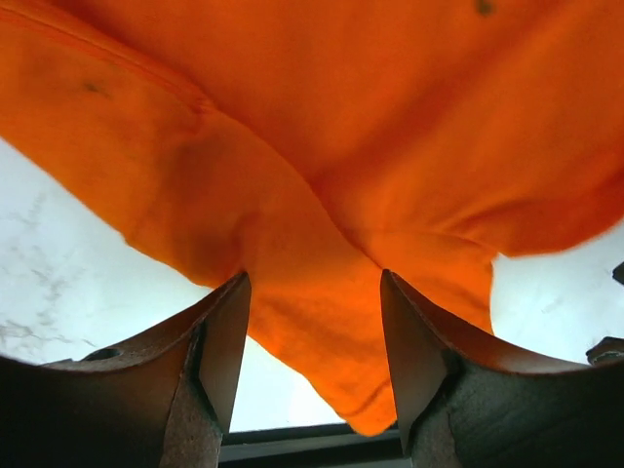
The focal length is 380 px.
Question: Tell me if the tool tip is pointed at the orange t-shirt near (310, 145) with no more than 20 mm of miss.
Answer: No

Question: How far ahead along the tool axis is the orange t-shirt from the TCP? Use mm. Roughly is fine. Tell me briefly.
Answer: Looks like 36 mm.

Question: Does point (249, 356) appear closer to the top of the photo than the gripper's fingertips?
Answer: No.

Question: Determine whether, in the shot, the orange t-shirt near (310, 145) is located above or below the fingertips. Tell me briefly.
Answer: The orange t-shirt near (310, 145) appears above the fingertips in the shot.

